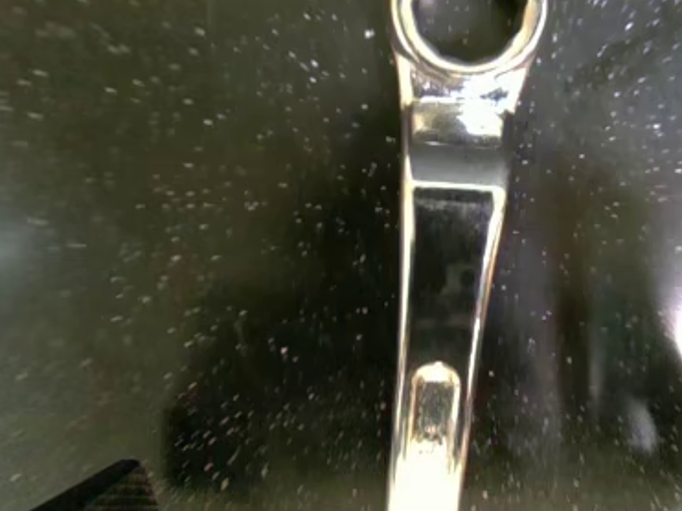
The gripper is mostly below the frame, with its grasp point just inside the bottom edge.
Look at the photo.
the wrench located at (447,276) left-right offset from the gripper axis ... right by 0.2 centimetres
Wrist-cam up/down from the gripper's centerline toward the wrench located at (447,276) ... up
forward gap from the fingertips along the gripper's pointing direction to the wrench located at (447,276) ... 1.9 centimetres
